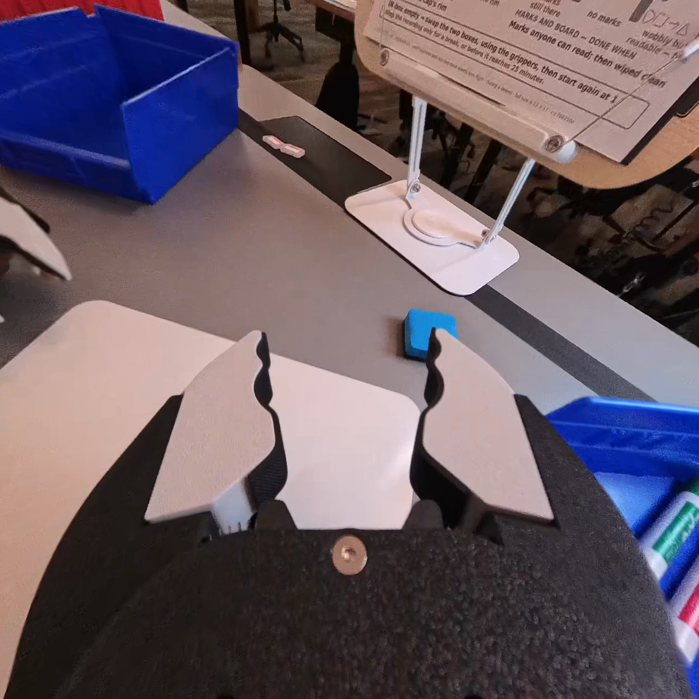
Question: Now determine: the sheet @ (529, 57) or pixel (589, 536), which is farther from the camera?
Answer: the sheet @ (529, 57)

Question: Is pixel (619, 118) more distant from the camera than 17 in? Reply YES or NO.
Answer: NO

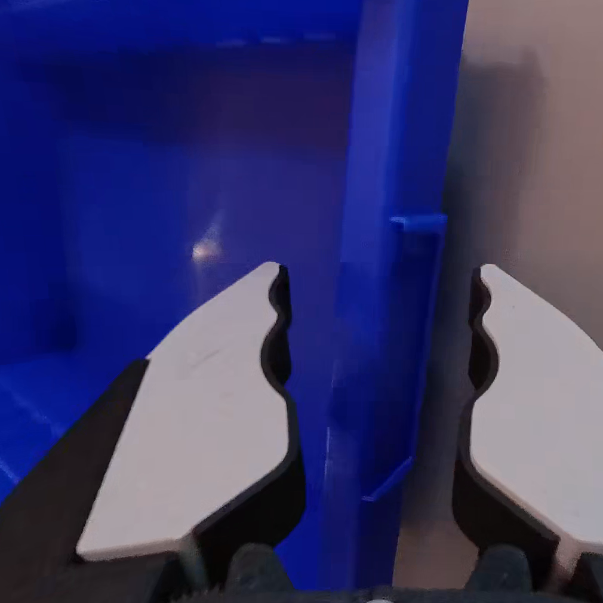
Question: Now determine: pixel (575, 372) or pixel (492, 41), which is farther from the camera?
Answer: pixel (492, 41)

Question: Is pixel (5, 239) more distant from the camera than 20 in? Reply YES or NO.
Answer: NO

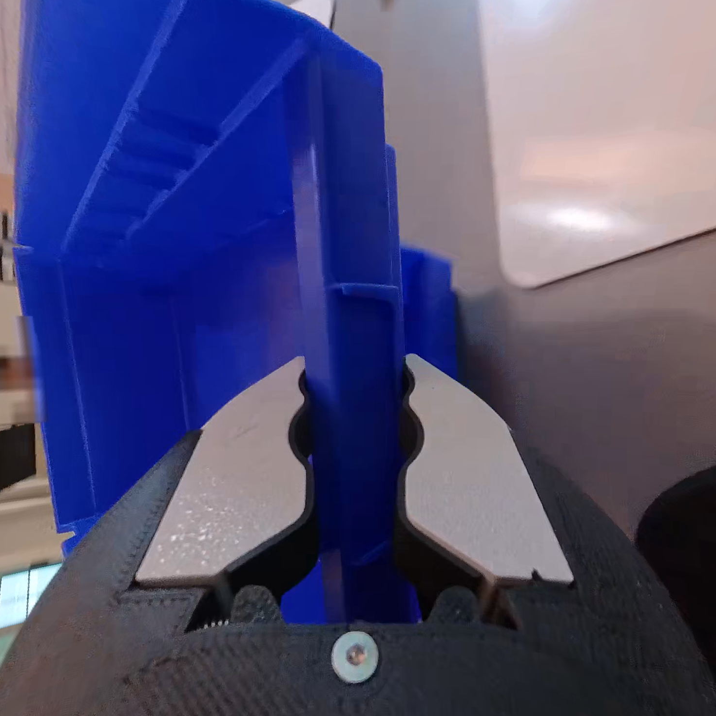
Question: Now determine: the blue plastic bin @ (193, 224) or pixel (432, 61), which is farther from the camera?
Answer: pixel (432, 61)

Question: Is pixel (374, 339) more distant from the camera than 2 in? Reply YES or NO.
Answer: YES

